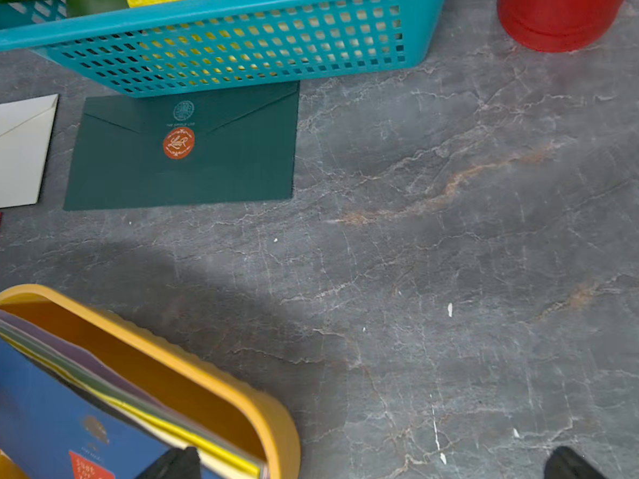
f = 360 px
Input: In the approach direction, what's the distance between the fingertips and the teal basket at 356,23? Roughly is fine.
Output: 22cm.
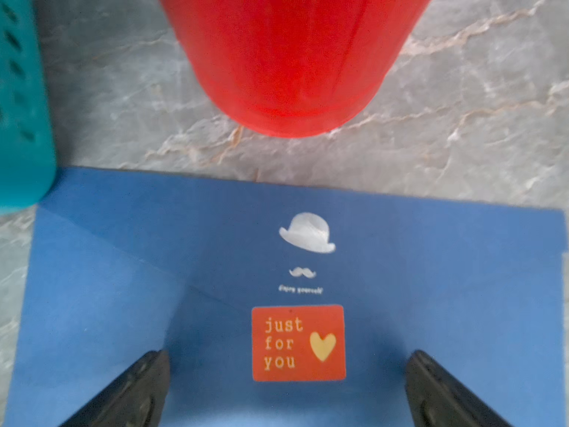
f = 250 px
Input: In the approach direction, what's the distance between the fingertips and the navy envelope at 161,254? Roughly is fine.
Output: 2cm.
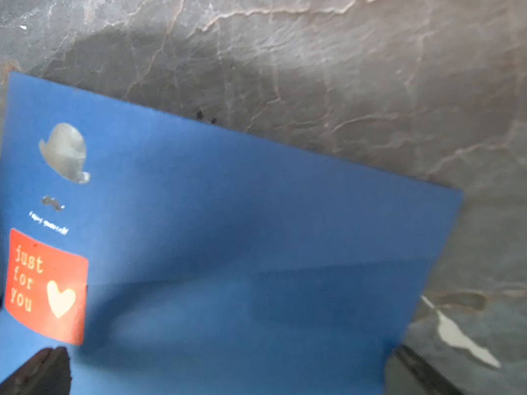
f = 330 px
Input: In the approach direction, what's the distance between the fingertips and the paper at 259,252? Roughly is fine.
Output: 2cm.
